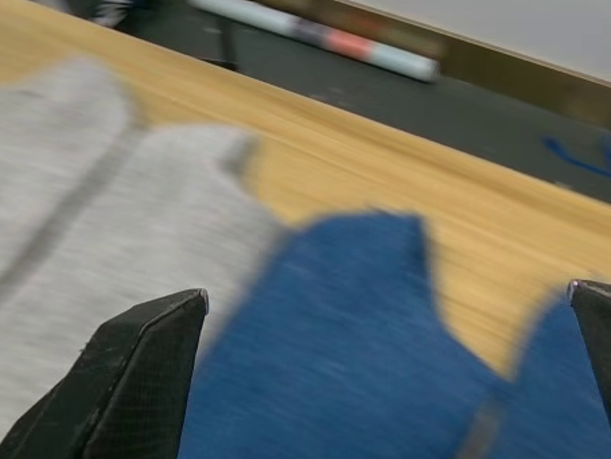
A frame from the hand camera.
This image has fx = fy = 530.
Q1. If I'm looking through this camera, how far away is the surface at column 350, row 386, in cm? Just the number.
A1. 17.6

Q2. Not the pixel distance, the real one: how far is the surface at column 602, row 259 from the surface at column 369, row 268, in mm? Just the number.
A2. 88

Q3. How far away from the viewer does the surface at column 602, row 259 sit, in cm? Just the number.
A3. 18.9

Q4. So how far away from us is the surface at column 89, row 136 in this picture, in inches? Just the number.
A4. 9.7

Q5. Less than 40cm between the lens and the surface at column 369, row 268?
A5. Yes.

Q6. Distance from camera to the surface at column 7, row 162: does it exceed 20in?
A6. No.

